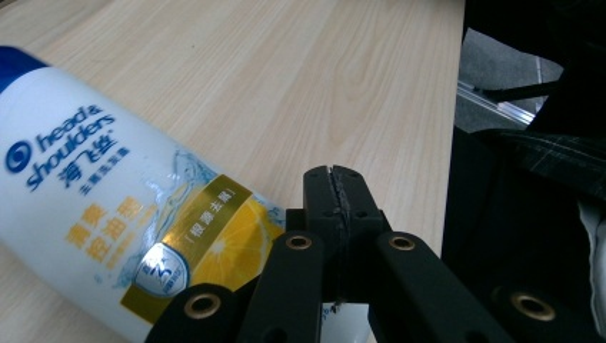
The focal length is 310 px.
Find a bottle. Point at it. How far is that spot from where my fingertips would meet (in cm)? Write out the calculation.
Where the fingertips would meet: pixel (329, 192), depth ≈ 11.4 cm
Bottle: pixel (132, 225), depth ≈ 9.9 cm
Forward = object depth - fingertip depth = 9.9 - 11.4 = -1.5 cm
Right of the fingertips ≈ -6.4 cm
Down from the fingertips ≈ 1.0 cm
Straight-line distance = √(forward² + right² + down²) = √((-1.5)² + (-6.4)² + 1.0²) = 6.6 cm
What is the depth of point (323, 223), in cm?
7.9
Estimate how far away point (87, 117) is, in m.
0.11
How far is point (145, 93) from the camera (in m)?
0.16
